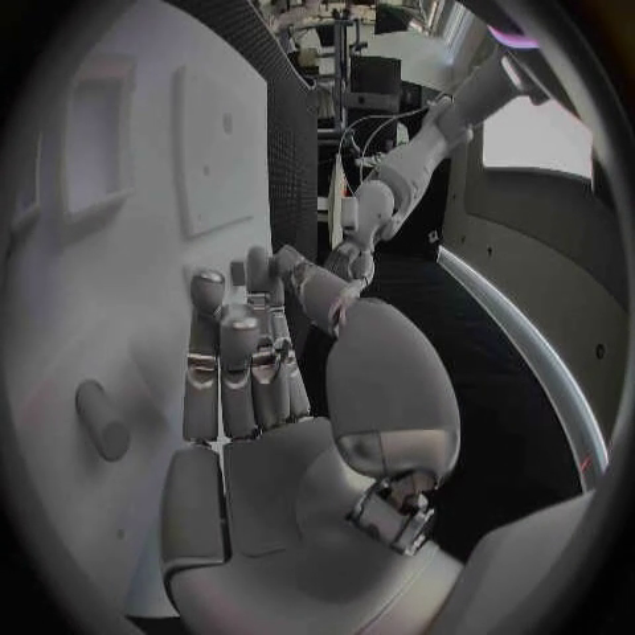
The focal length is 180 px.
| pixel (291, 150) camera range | 326 millimeters |
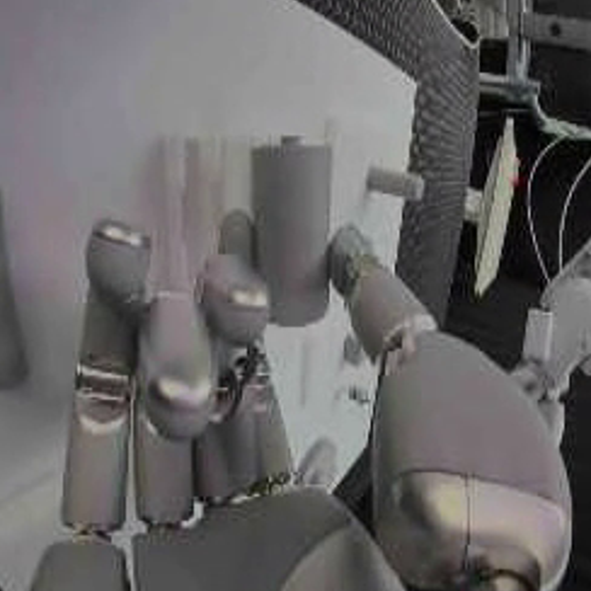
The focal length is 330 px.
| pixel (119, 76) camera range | 104 millimeters |
